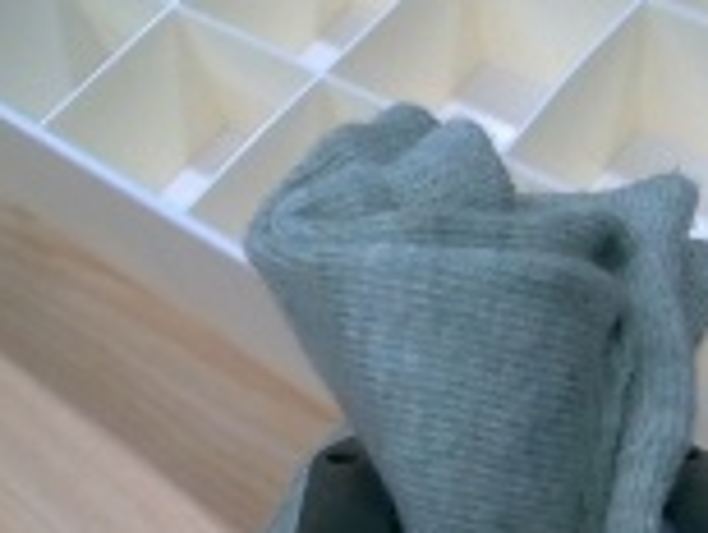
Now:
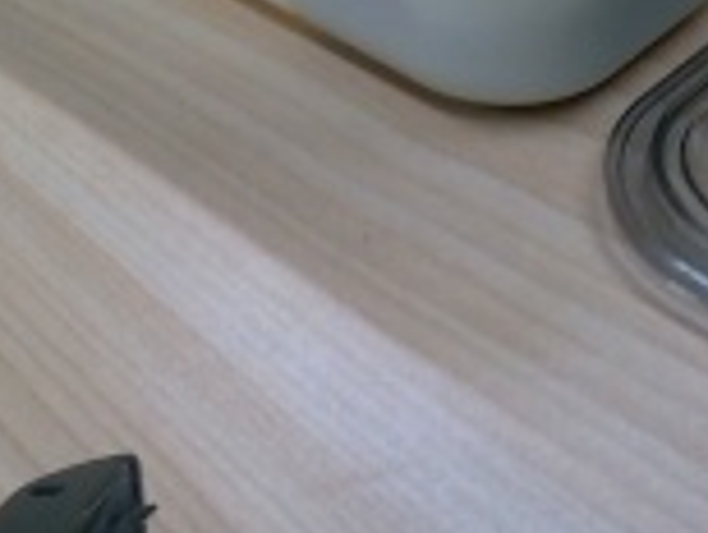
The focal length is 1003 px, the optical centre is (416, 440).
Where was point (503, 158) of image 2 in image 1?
out of view
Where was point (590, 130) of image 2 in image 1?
out of view
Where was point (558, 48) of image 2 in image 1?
out of view
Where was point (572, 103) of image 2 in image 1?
out of view
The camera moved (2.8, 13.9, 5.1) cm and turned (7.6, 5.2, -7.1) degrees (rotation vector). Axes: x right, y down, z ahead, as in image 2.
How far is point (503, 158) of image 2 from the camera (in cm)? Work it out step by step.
In image 1: out of view, so can't triangulate
Depth by eye ≈ 17.1 cm
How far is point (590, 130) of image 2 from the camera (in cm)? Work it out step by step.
In image 1: out of view, so can't triangulate
Depth by eye ≈ 17.5 cm
